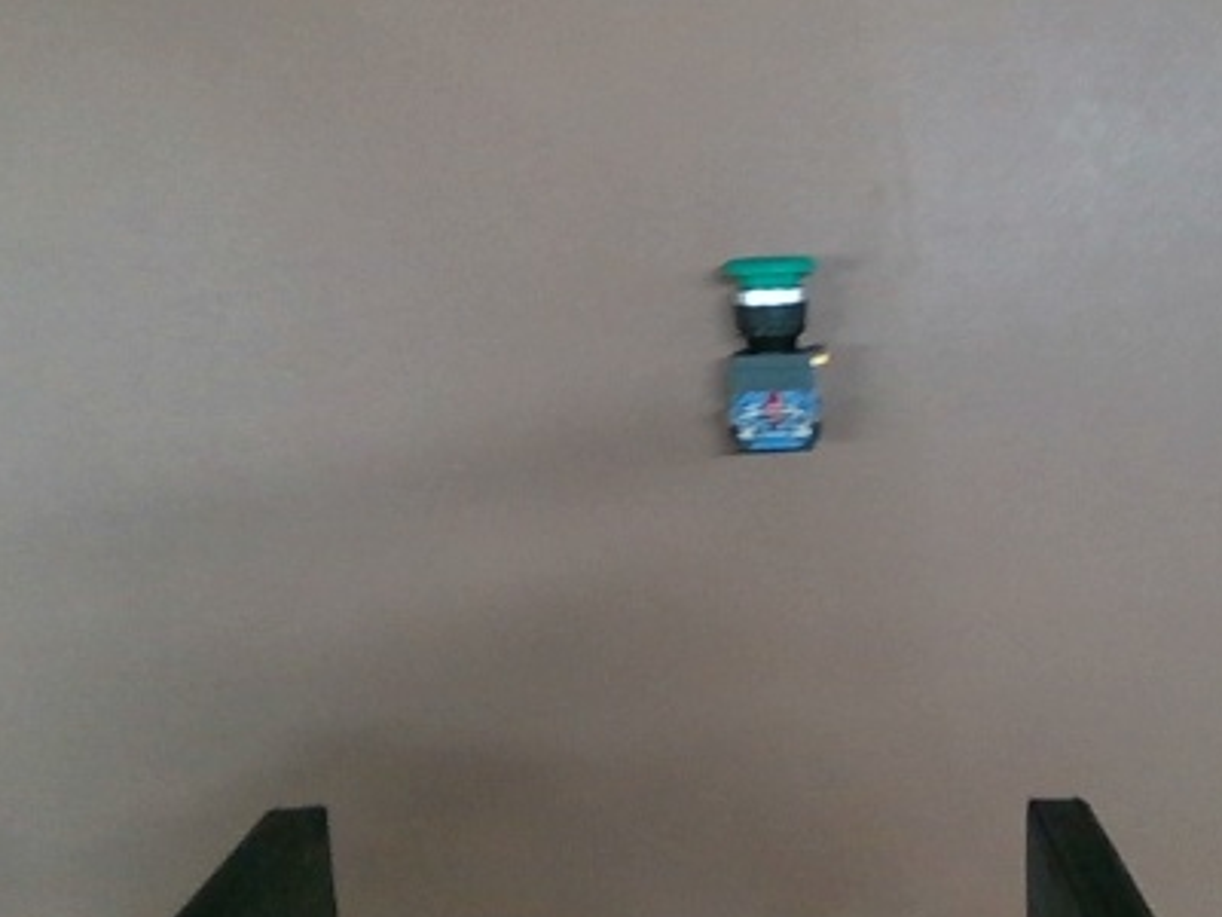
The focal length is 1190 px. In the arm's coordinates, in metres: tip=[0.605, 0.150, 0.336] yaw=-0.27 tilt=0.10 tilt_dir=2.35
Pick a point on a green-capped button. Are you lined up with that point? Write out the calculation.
Green-capped button: pixel (768, 359)
Spot straight below the gripper: (796, 480)
Offset right in the picture ≈ -0.009 m
Offset up in the picture ≈ 0.052 m
Picture right, in the arm's axes = (cos(yaw), sin(yaw)) = (cos(-0.27), sin(-0.27)) = (0.964, -0.267)
Picture up, in the arm's axes = (-sin(yaw), cos(yaw)) = (0.267, 0.964)
Move = offset right * picture right + offset up * picture up = -0.009 * (0.964, -0.267) + 0.052 * (0.267, 0.964) = (0.005, 0.053) m
New position = tip + move = (0.605, 0.150) + (0.005, 0.053) = (0.610, 0.203) m
Distance to move = sqrt(0.005^2 + 0.053^2) = 0.053 m
Lined up (within 0.02 m)? 0.053 >= 0.02, so no
